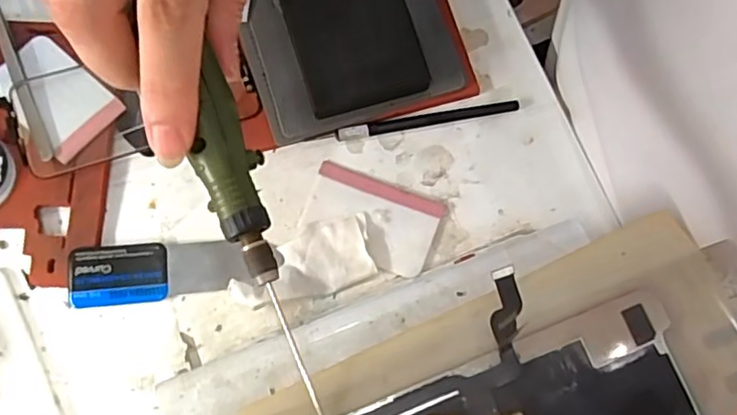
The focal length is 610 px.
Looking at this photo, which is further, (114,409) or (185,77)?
(114,409)

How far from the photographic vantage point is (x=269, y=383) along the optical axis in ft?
0.881

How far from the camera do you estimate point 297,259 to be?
1.195ft

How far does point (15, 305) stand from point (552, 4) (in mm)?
1137

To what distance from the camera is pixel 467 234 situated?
0.372 m

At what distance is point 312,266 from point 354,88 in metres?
0.109

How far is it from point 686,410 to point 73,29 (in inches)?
9.11

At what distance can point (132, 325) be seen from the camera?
13.98 inches

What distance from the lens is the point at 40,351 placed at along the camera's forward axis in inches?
13.79

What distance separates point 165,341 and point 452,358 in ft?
0.685

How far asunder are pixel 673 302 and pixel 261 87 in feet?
0.872

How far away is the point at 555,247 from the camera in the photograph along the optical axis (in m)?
0.288

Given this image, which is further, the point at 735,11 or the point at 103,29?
the point at 735,11

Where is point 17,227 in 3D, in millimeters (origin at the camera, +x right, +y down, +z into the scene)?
(-208, 12, 363)

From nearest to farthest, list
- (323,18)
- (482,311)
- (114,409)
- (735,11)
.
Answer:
(482,311)
(735,11)
(114,409)
(323,18)

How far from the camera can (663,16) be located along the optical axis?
27.2cm

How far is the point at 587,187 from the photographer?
1.248 feet

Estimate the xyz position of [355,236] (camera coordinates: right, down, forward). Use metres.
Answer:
(-0.008, 0.018, 0.365)

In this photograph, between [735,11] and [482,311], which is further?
[735,11]

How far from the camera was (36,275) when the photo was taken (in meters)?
0.357

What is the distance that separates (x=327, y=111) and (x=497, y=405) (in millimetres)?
221

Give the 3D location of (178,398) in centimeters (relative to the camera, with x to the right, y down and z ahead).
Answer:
(-8.2, 8.3, 26.6)

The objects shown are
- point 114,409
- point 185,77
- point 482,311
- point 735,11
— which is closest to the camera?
point 185,77
